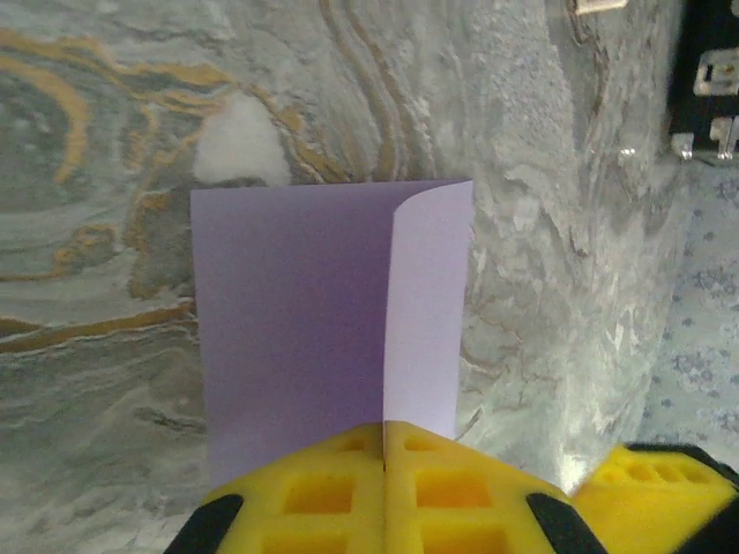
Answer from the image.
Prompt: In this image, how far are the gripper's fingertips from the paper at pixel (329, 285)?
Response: 35 mm.

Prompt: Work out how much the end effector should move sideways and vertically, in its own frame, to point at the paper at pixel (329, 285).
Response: Left by 10 mm / up by 31 mm.

